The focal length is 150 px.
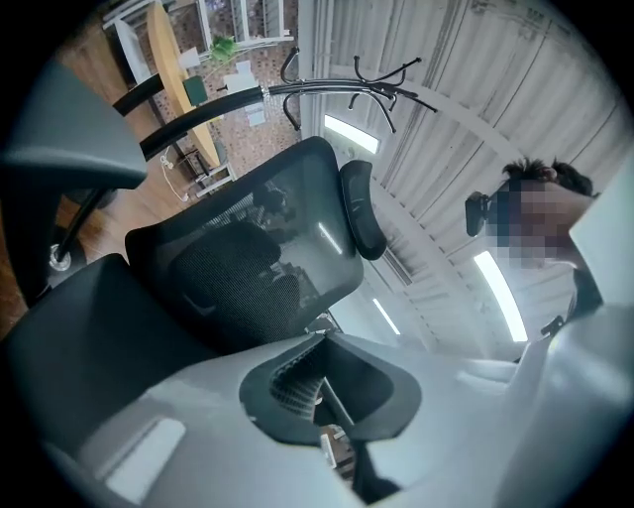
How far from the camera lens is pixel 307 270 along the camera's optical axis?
402 millimetres

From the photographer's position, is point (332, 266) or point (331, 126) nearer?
point (332, 266)

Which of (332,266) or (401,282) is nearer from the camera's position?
(332,266)

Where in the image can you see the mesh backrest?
(237, 257)

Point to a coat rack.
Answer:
(368,83)

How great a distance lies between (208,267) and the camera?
238 mm

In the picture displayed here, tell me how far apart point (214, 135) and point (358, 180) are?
8.831ft

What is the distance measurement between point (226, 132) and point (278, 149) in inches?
39.87

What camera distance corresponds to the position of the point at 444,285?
1.784m

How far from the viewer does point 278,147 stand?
2.424 m

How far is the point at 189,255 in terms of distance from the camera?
21.2 centimetres

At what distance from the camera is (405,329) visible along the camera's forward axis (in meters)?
3.104

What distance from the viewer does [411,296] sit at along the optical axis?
289.0cm

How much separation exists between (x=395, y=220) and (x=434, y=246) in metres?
0.696

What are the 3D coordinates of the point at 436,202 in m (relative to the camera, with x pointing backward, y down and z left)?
(-1.591, -0.700, -1.500)

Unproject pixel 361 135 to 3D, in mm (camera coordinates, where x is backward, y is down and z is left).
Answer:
(-1449, -1435, -479)

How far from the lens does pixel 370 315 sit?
3655mm

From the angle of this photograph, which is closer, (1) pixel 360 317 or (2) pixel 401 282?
(2) pixel 401 282

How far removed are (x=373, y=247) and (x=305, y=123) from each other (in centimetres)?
302.8
